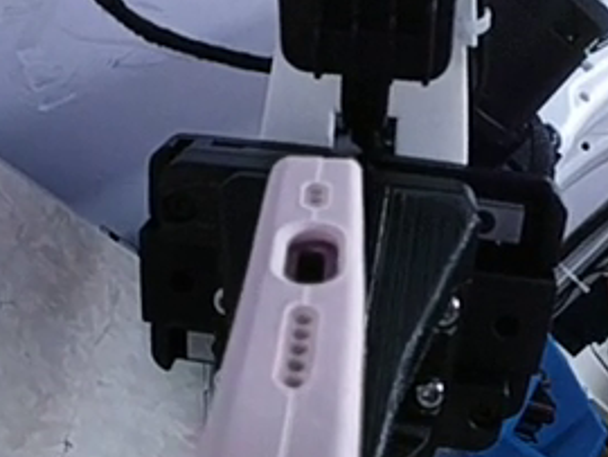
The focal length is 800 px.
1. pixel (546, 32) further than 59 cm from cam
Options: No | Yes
No
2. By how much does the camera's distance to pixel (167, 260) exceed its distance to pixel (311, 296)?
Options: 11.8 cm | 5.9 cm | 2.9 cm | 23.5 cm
11.8 cm
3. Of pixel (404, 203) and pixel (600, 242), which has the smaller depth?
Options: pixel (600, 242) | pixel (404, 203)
pixel (404, 203)
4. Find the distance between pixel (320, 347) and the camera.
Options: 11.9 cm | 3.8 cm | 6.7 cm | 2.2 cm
6.7 cm
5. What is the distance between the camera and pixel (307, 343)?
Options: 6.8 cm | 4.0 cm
6.8 cm
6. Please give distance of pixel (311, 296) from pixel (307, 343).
0.6 cm
